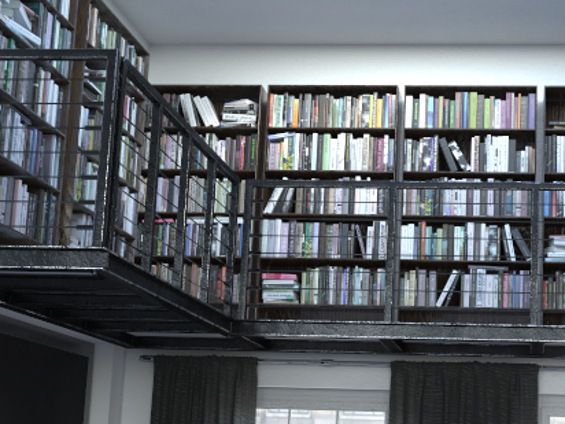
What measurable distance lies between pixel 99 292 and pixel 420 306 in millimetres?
2260

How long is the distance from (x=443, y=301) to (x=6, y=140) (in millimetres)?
3068

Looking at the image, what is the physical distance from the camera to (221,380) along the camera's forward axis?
7.87m

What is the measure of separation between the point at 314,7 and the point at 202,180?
4.39ft

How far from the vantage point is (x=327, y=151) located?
7.89 meters

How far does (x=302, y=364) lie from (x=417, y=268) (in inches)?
39.3

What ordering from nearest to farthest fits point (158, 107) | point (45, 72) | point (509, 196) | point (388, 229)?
point (158, 107), point (45, 72), point (388, 229), point (509, 196)

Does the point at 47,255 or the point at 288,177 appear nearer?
the point at 47,255

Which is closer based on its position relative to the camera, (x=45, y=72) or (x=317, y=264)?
(x=45, y=72)

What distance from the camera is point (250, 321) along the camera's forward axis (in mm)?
7051

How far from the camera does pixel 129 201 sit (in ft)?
24.0

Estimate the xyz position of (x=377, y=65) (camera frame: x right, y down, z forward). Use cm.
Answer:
(65, -99, 823)

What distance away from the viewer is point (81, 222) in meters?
6.61

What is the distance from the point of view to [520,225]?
7.76 meters

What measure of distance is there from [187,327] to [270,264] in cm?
104

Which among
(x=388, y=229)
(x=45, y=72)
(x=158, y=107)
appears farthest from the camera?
(x=388, y=229)

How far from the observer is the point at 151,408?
7.96 metres

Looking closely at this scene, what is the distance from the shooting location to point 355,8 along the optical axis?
7.65 metres

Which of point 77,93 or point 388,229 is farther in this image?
point 388,229

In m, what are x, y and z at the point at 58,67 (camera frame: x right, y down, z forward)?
(-1.11, -0.72, 6.25)

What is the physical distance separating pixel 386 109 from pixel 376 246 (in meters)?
0.91

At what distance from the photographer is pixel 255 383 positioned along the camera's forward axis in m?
7.84

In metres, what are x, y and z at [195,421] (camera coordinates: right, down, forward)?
(-0.55, 1.34, 7.85)
